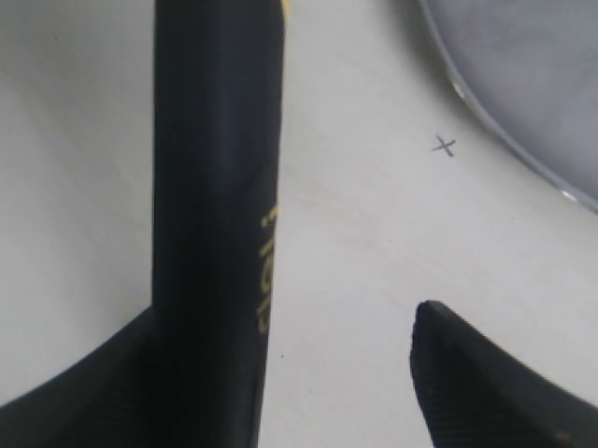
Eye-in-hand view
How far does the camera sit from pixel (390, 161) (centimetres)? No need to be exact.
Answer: 19
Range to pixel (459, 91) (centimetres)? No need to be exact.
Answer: 17
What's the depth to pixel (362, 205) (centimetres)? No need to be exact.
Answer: 19
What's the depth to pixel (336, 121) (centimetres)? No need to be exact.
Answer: 19
